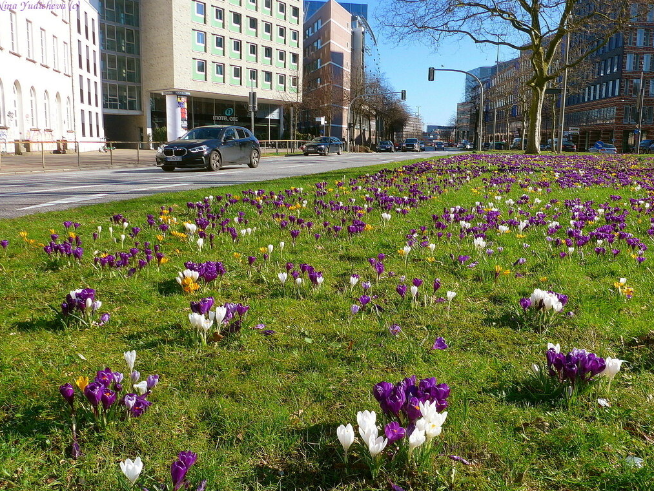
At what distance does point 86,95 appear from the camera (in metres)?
50.2

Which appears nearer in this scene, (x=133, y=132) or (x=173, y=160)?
(x=173, y=160)

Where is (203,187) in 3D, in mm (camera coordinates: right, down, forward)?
(-2684, -1265, 12243)

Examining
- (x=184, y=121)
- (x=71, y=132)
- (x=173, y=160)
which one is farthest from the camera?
(x=184, y=121)

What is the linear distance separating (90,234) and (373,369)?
4201 mm

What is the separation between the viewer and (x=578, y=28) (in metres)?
27.4

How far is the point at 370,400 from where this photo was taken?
2380 mm

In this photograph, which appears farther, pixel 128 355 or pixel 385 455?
pixel 128 355

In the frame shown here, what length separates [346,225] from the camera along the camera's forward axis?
639cm

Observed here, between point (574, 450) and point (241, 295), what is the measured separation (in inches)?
93.4

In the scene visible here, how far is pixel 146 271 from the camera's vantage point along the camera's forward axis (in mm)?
4292

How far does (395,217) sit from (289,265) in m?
3.29

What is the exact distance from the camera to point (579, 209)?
6.89 metres

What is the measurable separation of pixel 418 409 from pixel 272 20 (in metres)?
71.1

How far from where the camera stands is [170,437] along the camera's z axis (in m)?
2.12

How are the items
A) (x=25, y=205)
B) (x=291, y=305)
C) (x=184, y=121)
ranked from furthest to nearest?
(x=184, y=121)
(x=25, y=205)
(x=291, y=305)

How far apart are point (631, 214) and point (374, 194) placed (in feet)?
11.6

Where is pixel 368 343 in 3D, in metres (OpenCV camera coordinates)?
(0.22, 0.52, 3.00)

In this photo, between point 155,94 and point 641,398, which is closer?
point 641,398

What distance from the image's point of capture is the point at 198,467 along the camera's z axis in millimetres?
1916

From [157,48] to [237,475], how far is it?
60605mm

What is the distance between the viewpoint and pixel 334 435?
2138 mm

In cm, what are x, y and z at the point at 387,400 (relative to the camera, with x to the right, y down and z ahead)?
(22, 55, 201)
